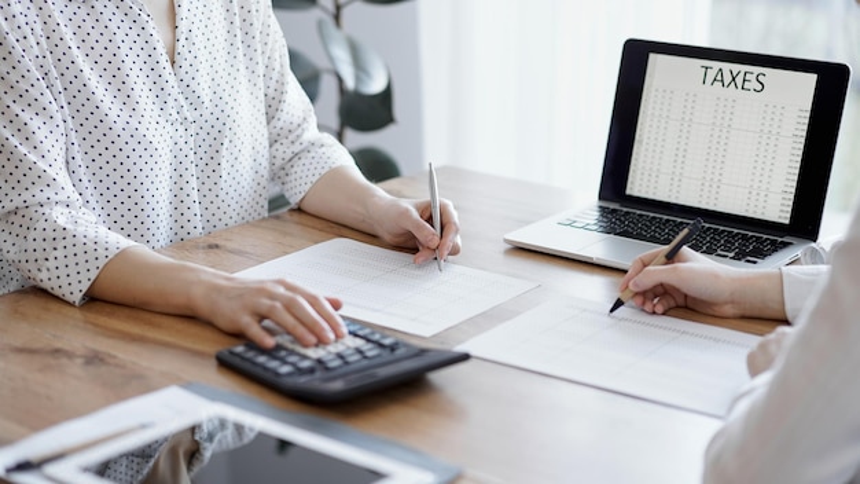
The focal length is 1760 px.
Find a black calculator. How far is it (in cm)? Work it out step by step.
Pixel: (337, 363)
Edge pixels: (221, 363), (469, 355)
Span in pixels = sqrt((469 - 221)**2 + (363 - 355)**2) = 248 px
Real span ~ 22.7 cm
Depth = focal length * real span / span in pixels = 1760 * 22.7 / 248 = 161.1 cm
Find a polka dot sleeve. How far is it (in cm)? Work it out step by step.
Pixel: (294, 124)
Edge pixels: (267, 14), (309, 187)
Span in pixels = sqrt((309 - 267)**2 + (187 - 14)**2) = 178 px
Real span ~ 22.5 cm
Depth = focal length * real span / span in pixels = 1760 * 22.5 / 178 = 222.5 cm
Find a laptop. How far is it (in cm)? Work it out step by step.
Pixel: (708, 160)
Edge pixels: (513, 245), (845, 94)
Span in pixels = sqrt((845 - 513)**2 + (245 - 94)**2) = 365 px
Real span ~ 41.6 cm
Depth = focal length * real span / span in pixels = 1760 * 41.6 / 365 = 200.6 cm
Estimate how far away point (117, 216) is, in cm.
202.8
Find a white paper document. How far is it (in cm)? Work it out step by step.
Pixel: (625, 354)
Edge pixels: (460, 345), (746, 373)
Span in pixels = sqrt((746 - 460)**2 + (373 - 345)**2) = 287 px
Real span ~ 27.5 cm
Depth = focal length * real span / span in pixels = 1760 * 27.5 / 287 = 168.6 cm
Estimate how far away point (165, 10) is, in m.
2.080
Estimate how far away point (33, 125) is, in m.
1.869
